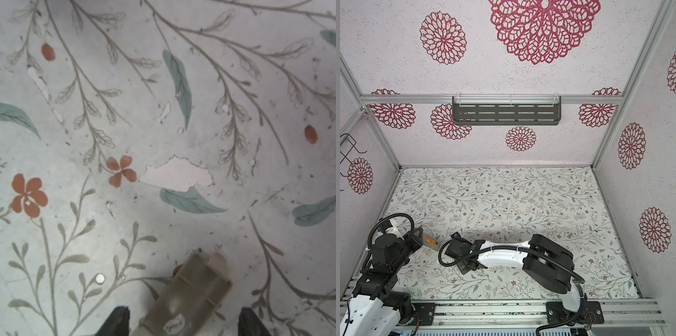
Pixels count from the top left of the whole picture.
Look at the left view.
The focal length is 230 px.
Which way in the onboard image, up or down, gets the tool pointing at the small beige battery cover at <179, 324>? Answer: Down.
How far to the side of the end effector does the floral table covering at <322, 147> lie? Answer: 0.067 m to the right.
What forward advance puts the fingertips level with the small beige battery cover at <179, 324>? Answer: 0.009 m.
